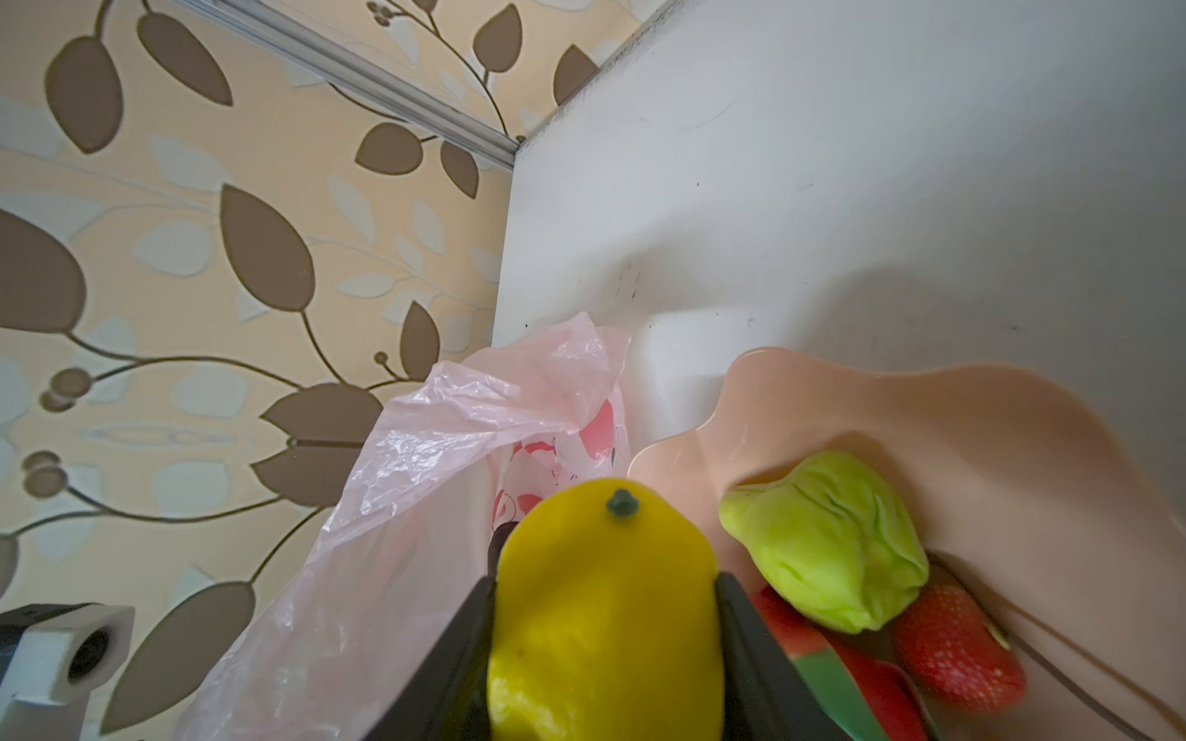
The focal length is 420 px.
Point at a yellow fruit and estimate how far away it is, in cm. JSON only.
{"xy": [607, 667], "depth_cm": 7.0}
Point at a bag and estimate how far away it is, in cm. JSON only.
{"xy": [508, 428], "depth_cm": 21.0}
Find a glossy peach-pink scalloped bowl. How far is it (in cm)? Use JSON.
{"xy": [1027, 495], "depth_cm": 15.2}
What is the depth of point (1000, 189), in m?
0.190
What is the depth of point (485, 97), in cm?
61.0
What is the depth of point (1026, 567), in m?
0.160
